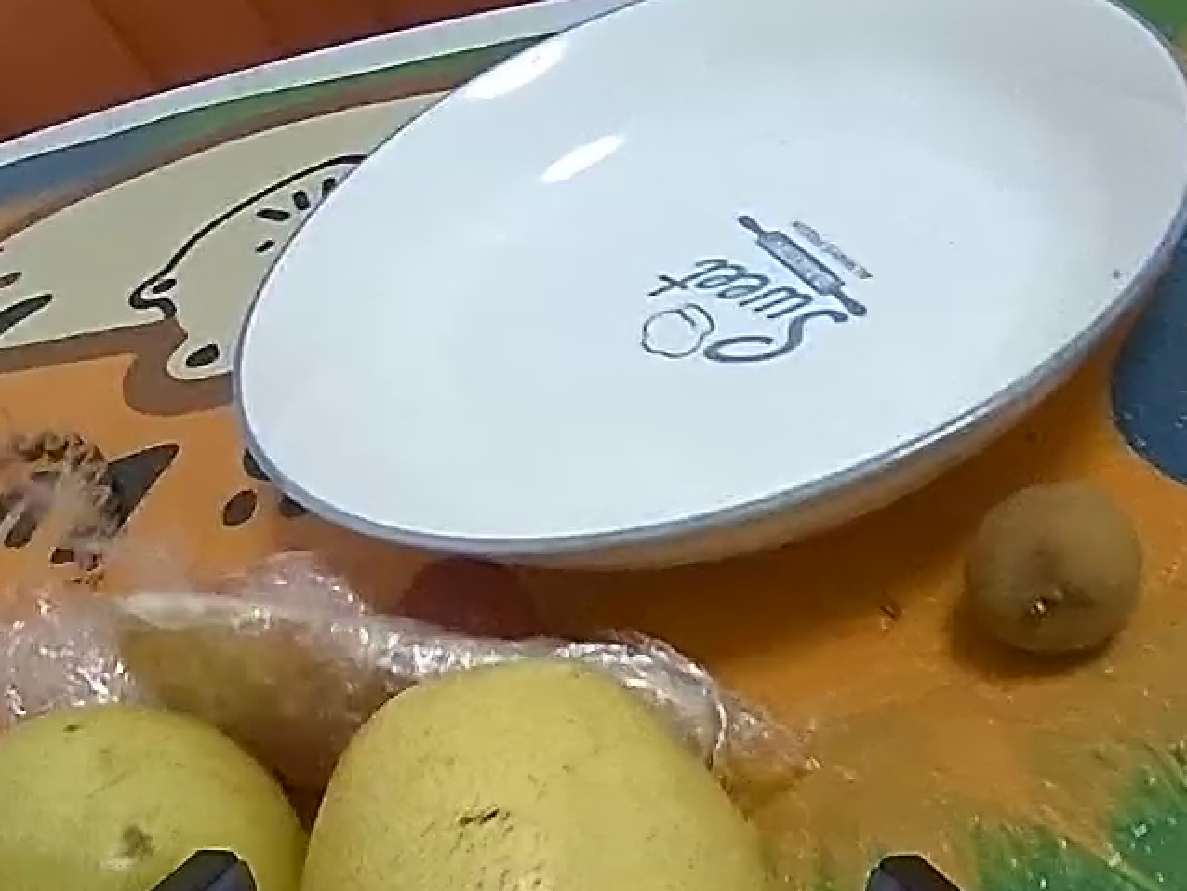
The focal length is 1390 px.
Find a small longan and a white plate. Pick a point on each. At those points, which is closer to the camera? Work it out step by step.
Small longan: pixel (1052, 566), depth ~ 19.7 cm
White plate: pixel (763, 239), depth ~ 31.0 cm
Compare the depths: 19.7 < 31.0
Answer: small longan
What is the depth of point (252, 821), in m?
0.182
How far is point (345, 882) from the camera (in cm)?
15.6
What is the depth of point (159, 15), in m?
1.054
